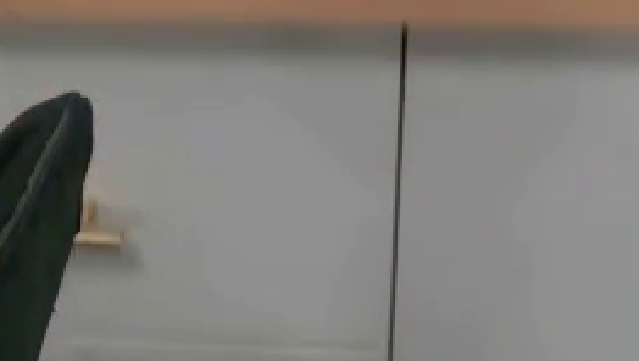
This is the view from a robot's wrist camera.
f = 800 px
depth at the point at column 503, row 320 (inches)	16.8
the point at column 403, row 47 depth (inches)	12.1
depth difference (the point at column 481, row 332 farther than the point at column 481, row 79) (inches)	4.8
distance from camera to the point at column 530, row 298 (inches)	16.2
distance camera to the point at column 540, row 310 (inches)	16.6
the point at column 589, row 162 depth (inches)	13.5
